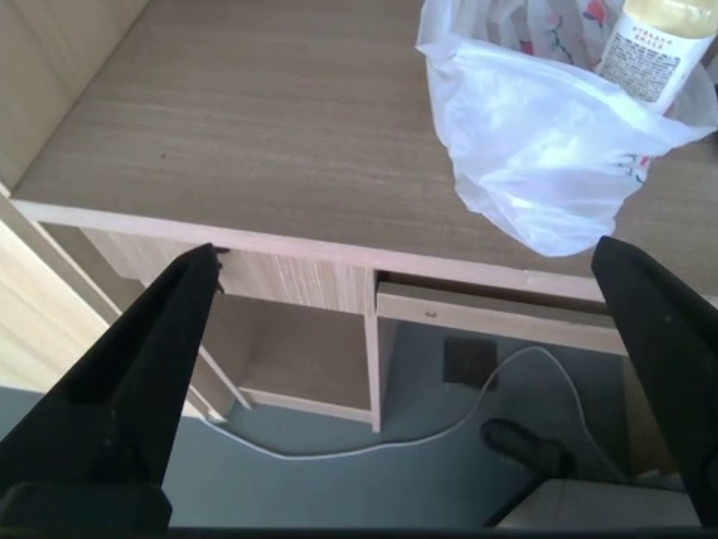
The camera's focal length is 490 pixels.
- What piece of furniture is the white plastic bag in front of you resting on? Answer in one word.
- Desk
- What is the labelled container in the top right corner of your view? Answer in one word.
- Bottle
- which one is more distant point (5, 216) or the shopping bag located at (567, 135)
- Point (5, 216).
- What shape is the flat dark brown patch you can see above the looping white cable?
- Roughly square
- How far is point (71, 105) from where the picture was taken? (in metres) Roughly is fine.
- 0.48 meters.
